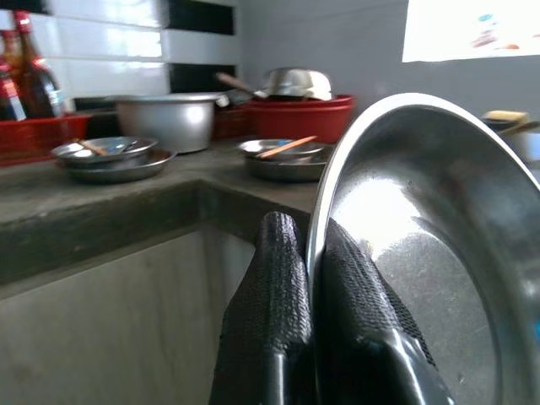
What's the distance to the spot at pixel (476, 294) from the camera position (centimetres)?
16.4 cm
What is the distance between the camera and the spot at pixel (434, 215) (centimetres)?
16.5 cm
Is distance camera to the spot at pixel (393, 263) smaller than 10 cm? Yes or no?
no
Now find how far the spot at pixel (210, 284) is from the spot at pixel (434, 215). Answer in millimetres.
511 mm
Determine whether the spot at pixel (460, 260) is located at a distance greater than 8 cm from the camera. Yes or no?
yes
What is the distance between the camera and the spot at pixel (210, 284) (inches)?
24.3 in
